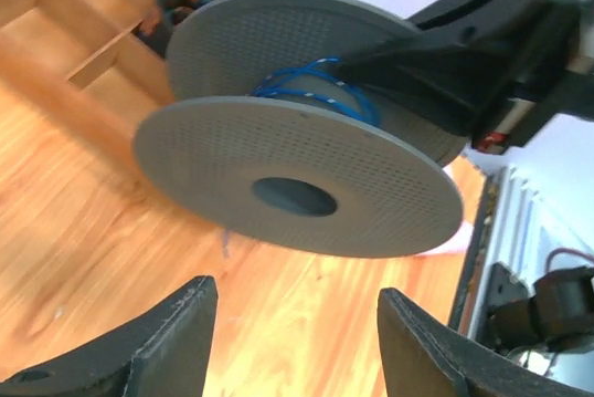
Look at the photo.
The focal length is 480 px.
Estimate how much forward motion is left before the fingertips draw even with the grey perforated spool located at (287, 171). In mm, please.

107 mm

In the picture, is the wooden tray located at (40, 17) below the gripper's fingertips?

no

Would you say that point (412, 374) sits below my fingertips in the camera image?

yes

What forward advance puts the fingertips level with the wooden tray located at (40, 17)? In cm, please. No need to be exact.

35 cm

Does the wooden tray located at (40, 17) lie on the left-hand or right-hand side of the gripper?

left

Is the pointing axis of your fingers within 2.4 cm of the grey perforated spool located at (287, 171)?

no

